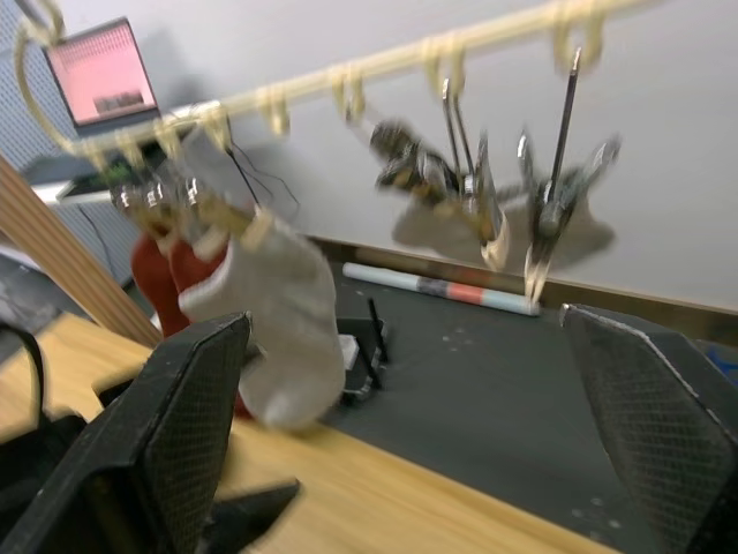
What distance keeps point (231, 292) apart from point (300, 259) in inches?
1.87

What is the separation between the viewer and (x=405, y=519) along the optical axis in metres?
0.301

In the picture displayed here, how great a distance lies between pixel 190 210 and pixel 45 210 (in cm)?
34.8

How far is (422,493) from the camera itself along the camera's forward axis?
31.0 centimetres

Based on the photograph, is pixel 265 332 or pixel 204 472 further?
pixel 265 332

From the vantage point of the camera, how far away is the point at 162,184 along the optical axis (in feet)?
0.754

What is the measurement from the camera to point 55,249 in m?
0.482

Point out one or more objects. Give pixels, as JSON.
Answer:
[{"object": "lit screen", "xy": [102, 72]}]

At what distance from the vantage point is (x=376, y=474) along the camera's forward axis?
1.071 ft

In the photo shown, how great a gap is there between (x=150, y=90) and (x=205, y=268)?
111.5 centimetres

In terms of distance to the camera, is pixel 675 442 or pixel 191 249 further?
pixel 191 249

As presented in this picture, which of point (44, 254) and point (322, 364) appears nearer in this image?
point (322, 364)

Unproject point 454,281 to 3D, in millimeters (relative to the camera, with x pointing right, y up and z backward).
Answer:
(254, -19, -1331)

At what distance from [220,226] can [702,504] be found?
0.228 metres

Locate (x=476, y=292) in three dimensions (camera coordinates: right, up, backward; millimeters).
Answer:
(305, -51, -1275)

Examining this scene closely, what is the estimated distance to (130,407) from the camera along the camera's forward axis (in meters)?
0.064

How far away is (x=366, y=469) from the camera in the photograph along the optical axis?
0.331 m

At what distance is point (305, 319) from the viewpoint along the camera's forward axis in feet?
0.990
